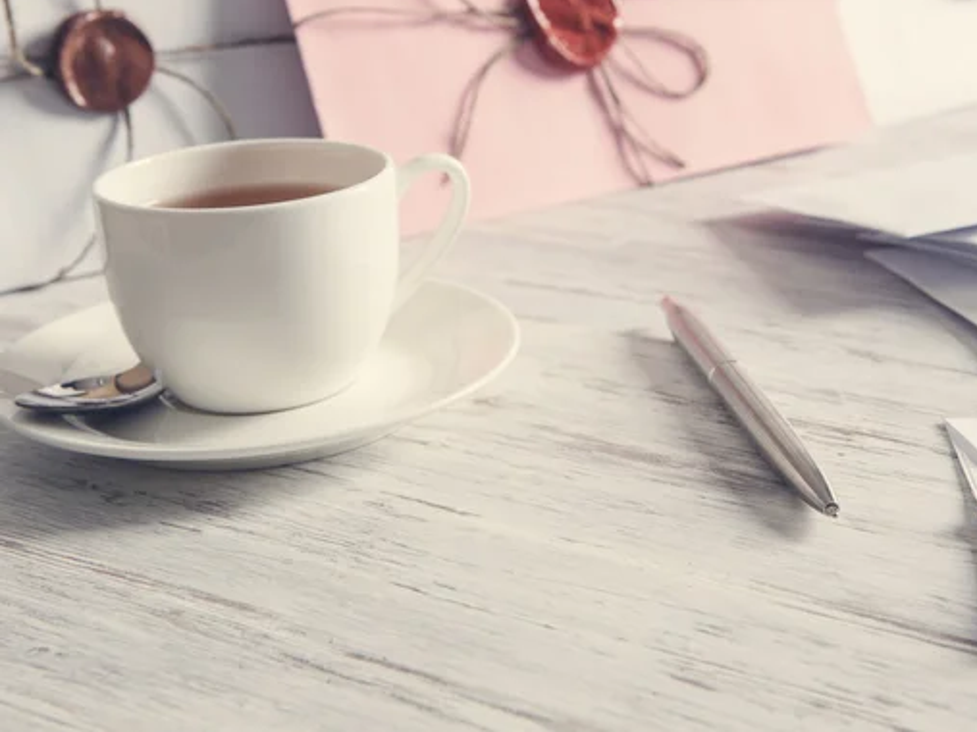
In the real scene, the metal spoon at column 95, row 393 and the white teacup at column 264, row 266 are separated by 0.063 m, point to point.
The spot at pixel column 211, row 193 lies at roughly 0.581 m from the camera.
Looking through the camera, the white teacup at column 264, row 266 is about 0.523 m away.
